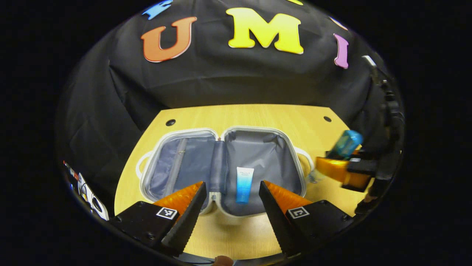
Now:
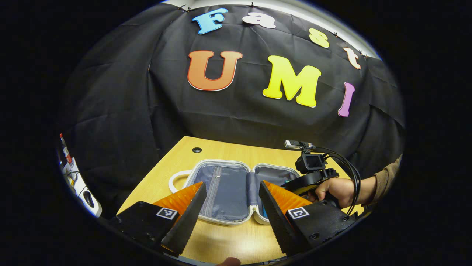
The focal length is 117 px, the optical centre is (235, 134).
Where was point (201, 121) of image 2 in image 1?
[171, 91]
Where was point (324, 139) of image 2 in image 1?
[323, 91]
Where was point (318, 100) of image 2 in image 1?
[305, 46]
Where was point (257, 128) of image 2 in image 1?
[233, 84]
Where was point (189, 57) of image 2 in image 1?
[141, 39]
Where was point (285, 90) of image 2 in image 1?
[257, 37]
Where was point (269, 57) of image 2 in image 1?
[227, 11]
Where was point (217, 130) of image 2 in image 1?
[189, 96]
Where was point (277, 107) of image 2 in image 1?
[253, 57]
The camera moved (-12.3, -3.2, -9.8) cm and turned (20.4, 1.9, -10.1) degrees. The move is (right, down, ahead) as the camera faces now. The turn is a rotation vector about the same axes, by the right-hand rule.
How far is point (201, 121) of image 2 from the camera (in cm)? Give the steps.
Same point in image 1: (171, 91)
Lens distortion: too large to triangulate
Estimated depth ≈ 65.5 cm
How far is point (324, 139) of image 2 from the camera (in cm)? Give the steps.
Same point in image 1: (323, 91)
Lens distortion: too large to triangulate
Estimated depth ≈ 64.7 cm
